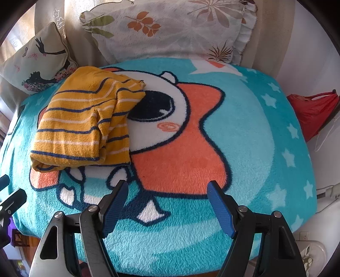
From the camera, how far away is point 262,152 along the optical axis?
0.655 ft

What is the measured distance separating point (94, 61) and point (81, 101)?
1.017 feet

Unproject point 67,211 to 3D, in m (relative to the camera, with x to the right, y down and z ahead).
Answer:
(-0.176, 0.112, 0.157)

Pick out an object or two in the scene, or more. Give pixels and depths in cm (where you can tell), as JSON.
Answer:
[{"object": "garment", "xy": [84, 121], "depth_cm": 16.9}, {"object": "red bag", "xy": [312, 110]}]

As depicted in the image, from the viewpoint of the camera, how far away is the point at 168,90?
26.7 centimetres

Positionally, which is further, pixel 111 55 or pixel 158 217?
pixel 111 55

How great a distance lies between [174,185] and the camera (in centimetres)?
18.3

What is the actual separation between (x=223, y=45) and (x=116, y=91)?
1.080 feet

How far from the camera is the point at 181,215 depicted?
0.164 meters

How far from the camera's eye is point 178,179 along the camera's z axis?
186mm

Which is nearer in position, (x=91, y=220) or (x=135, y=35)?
(x=91, y=220)

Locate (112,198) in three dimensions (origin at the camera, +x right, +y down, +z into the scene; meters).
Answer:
(-0.041, 0.038, 0.085)

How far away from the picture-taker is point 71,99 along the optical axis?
0.178 m

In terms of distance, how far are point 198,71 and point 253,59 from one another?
9.21 inches

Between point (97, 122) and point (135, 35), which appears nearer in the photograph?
point (97, 122)

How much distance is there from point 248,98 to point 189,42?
0.216 metres

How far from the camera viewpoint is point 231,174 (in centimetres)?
18.7

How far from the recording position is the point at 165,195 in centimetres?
17.7
